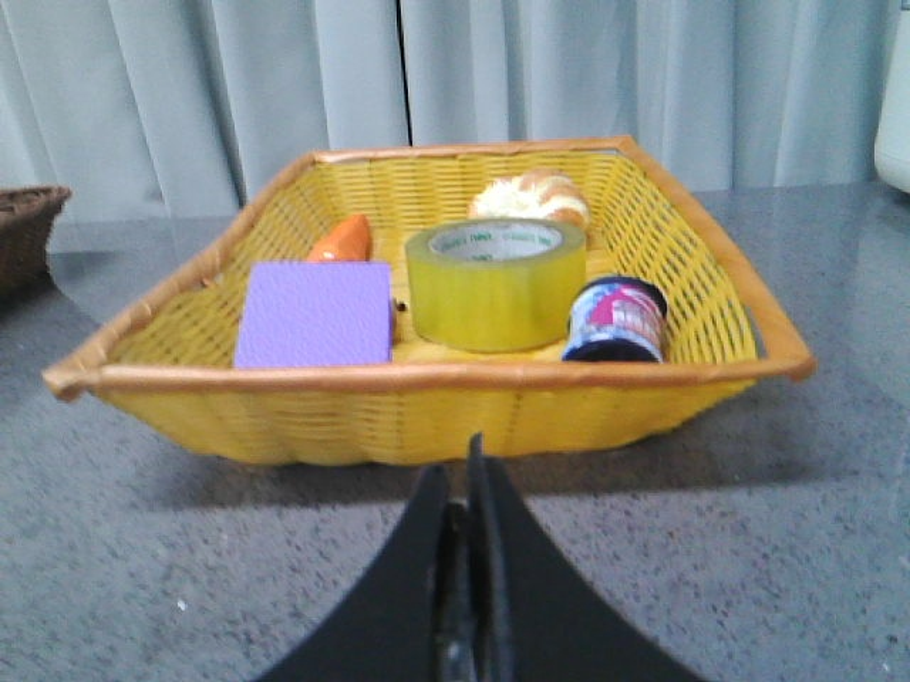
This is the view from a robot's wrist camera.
**Question:** Reading this image like a line of Arabic text, which would you reach first, the tape or the purple block at [310, 313]?
A) the tape
B) the purple block
**Answer:** A)

**Question:** If you push the purple block at [310, 313] sideways from its right side, as seen from the camera, does it move away from the gripper or toward the gripper?
A) away from the gripper
B) toward the gripper
**Answer:** A)

**Question:** If you pull the yellow basket at [260, 404] toward the centre of the photo, on which side of it are you, right or left?
A) right
B) left
**Answer:** A)

